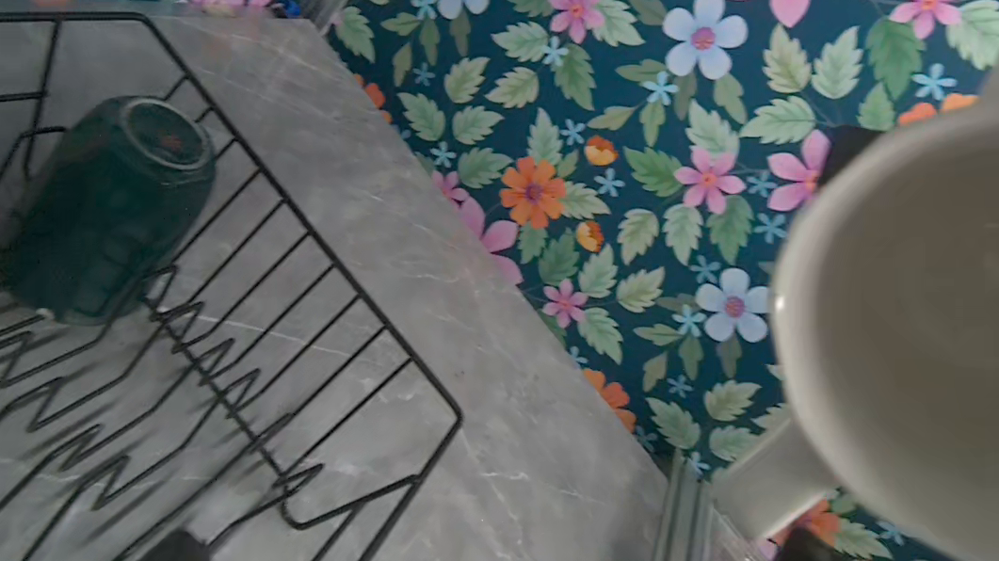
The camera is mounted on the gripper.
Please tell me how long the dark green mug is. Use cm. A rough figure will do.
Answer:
13 cm
